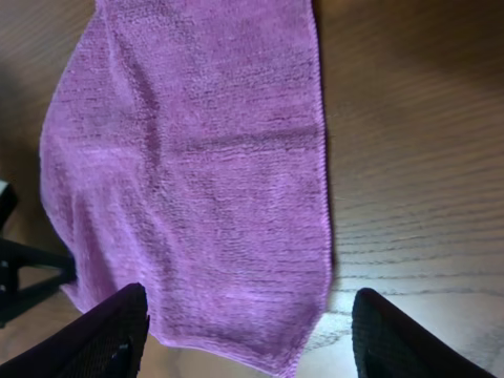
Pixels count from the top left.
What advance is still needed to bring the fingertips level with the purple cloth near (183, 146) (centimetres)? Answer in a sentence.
Moving straight along its axis, the tool tip reaches the level of the purple cloth near (183, 146) after 17.3cm.
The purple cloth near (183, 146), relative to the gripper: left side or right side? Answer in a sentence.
Relative to my fingers, the purple cloth near (183, 146) is on my left.
